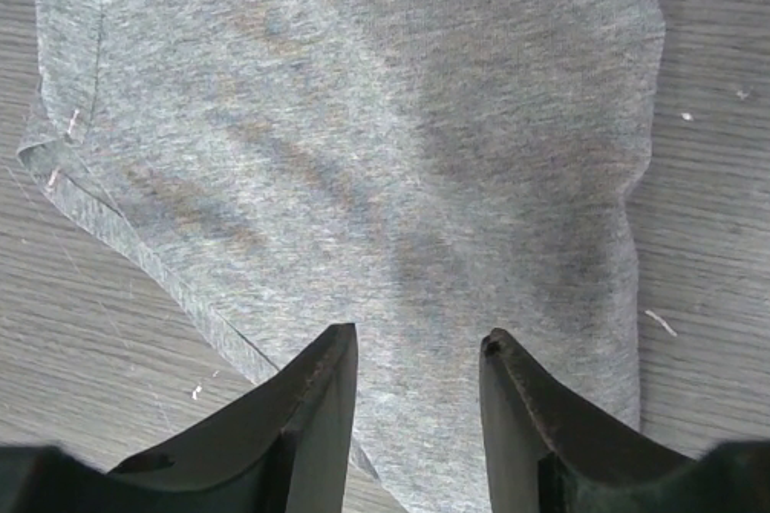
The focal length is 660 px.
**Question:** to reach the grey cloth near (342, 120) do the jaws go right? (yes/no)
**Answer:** no

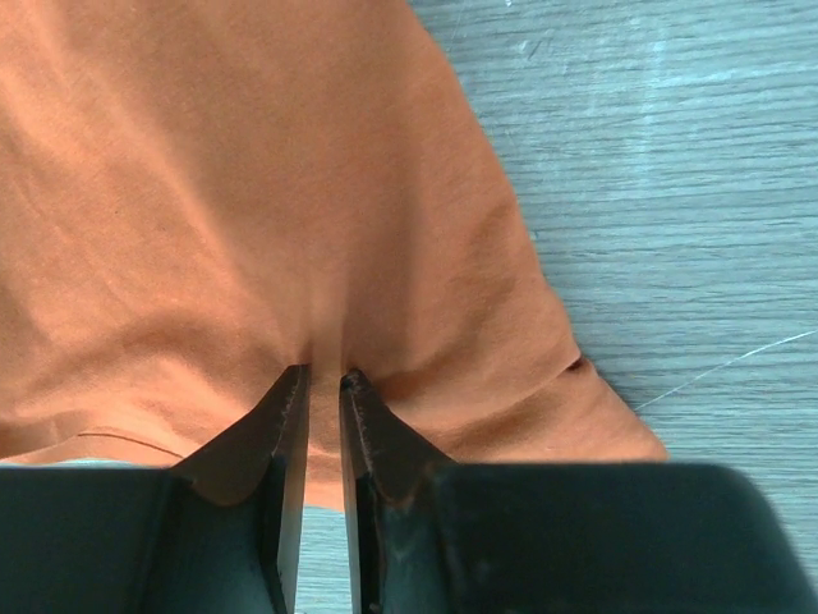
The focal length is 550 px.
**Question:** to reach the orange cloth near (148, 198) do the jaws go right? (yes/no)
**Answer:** no

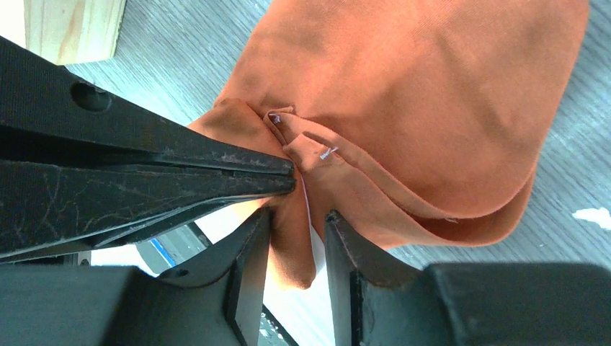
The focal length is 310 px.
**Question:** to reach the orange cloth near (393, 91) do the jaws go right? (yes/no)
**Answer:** yes

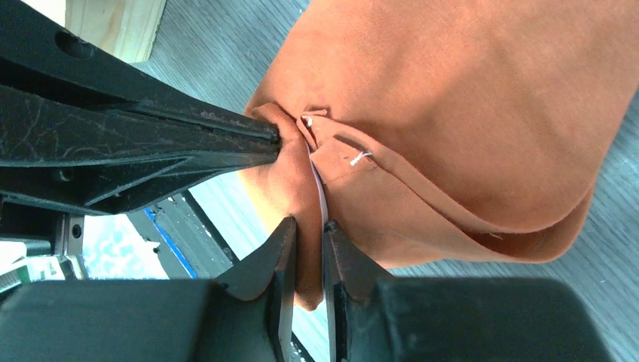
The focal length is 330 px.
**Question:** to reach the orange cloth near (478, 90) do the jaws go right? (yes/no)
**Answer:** yes

